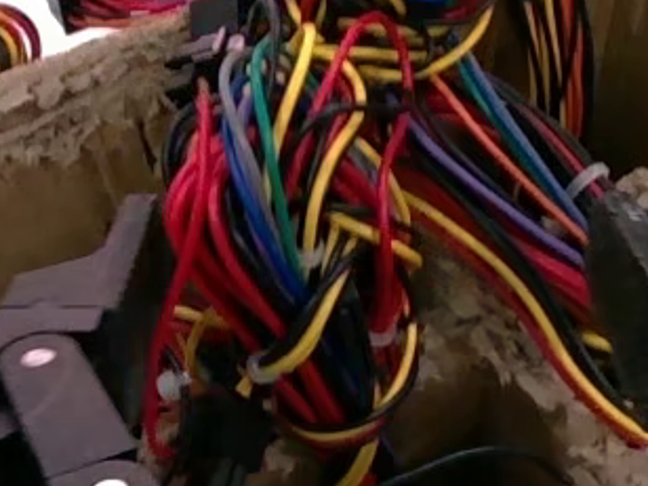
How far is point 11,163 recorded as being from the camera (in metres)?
0.21

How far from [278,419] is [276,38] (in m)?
0.07

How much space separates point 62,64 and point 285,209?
0.07m

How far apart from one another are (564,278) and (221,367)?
0.229 ft

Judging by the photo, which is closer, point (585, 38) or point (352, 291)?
point (352, 291)

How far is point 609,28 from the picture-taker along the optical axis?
263 mm

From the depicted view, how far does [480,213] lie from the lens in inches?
7.37

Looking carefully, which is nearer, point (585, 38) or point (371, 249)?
point (371, 249)

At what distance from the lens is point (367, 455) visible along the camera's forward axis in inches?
7.21

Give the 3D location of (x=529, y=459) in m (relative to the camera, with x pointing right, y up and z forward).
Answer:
(0.043, -0.046, 0.197)

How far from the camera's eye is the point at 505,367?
18.9 centimetres

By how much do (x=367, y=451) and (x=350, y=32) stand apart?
0.273ft

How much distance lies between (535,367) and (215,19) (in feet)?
0.33

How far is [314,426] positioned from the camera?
0.581 ft

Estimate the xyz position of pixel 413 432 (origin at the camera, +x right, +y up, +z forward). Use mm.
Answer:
(20, -42, 205)

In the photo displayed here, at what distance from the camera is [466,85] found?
7.61 inches

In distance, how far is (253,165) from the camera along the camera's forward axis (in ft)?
0.55

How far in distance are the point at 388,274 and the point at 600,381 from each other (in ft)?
0.15

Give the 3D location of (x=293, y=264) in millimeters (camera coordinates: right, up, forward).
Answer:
(-6, -4, 167)

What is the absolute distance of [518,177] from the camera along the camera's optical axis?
19.2cm
